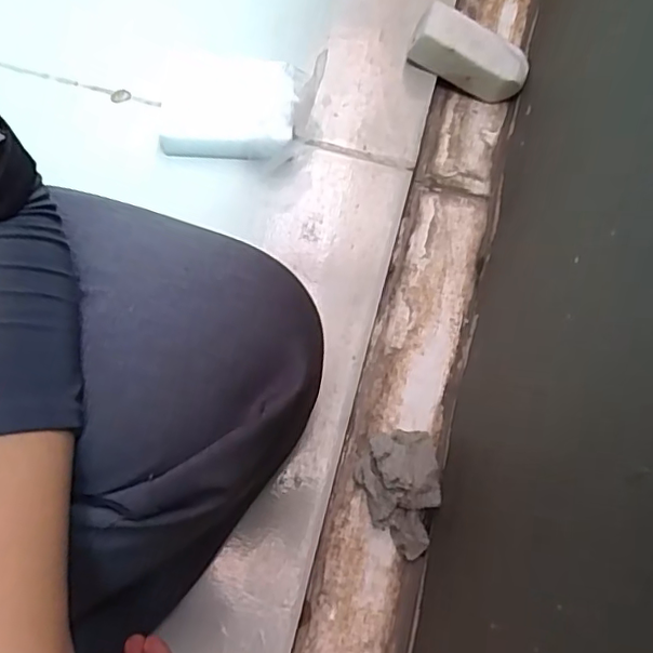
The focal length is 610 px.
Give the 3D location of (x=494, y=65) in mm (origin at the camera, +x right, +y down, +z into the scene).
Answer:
(135, -210, 489)

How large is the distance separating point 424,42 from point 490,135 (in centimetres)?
9.5

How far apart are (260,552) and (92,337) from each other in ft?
0.647

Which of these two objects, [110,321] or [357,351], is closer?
[110,321]

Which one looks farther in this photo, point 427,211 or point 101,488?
point 427,211

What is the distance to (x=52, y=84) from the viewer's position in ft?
1.648

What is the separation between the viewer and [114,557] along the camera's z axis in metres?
0.305

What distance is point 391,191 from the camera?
1.565ft

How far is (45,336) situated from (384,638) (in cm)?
30.2

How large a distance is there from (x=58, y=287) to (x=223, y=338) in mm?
79

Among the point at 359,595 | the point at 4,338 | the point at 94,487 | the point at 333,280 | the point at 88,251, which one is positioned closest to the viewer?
the point at 4,338

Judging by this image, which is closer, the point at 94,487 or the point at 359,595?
the point at 94,487

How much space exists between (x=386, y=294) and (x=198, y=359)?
21.3 centimetres

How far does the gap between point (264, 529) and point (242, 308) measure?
0.174 m

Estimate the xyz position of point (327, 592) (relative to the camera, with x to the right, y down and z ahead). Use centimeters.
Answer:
(0.0, 18.3, 41.6)

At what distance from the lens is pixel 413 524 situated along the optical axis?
1.360 feet

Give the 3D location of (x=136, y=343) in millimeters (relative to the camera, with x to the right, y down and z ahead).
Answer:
(-91, 8, 289)

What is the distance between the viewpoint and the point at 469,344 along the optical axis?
1.527ft

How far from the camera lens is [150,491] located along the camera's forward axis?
28.8 cm

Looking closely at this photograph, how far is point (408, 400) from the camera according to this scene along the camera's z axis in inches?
17.79

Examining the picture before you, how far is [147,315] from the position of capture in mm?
296

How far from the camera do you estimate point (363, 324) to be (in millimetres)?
449

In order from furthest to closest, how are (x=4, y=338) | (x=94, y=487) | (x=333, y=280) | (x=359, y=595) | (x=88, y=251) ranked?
(x=333, y=280)
(x=359, y=595)
(x=88, y=251)
(x=94, y=487)
(x=4, y=338)
